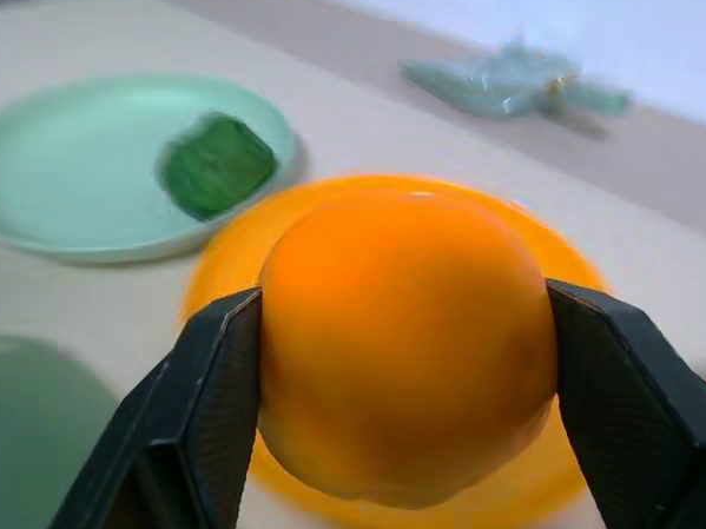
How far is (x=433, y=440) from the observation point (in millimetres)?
76

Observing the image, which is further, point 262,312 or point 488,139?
point 488,139

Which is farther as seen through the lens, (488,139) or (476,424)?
(488,139)

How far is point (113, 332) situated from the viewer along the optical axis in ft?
0.694

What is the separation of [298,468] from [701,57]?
0.497 m

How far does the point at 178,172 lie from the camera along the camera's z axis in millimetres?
253

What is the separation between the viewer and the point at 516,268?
0.287 ft

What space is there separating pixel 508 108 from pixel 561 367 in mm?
370

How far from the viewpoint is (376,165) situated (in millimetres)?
328

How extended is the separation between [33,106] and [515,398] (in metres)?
0.374

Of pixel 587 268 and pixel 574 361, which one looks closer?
pixel 574 361

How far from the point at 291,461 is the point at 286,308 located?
29 millimetres

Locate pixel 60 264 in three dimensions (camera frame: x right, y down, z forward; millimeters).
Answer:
(-152, 0, 240)

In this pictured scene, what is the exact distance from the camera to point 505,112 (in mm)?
406

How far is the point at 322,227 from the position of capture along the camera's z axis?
0.090 meters

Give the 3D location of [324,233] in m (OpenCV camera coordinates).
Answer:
(-0.005, -0.006, 0.088)

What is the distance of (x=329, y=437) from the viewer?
0.080 m

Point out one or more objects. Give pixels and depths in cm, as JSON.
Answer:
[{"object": "round orange fruit", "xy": [407, 343], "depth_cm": 7.6}]
